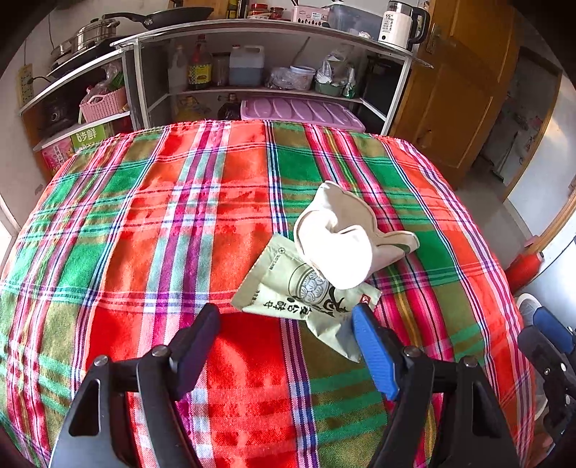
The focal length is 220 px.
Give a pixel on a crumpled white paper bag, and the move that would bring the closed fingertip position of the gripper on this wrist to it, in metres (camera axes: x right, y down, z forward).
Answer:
(338, 244), offset (0.027, -0.036, -0.024)

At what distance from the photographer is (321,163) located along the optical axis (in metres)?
0.22

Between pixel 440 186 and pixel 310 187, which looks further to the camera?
pixel 440 186

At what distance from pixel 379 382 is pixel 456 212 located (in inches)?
9.44

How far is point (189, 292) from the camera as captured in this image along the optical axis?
0.391ft

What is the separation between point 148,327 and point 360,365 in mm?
121

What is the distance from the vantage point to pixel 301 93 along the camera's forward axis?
2.793 feet

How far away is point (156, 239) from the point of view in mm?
139

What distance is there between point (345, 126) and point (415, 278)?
2.752ft

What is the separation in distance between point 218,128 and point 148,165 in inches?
3.81

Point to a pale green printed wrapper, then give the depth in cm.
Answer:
(288, 288), 12.9 cm

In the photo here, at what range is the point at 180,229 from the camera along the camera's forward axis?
5.71 inches

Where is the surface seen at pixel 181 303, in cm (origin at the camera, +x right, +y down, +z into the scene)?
(-5.9, 3.2, 11.5)

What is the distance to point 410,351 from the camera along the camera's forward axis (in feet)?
0.23

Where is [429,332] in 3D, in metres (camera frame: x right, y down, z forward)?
(0.098, 0.057, 0.119)

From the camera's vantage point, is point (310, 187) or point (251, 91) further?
point (251, 91)

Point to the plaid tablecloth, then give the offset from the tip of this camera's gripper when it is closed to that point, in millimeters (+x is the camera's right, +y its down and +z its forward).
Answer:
(162, 223), offset (-91, -53, 17)

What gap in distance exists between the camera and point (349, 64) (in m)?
0.74

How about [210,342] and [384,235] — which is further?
[384,235]

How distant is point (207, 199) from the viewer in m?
0.17
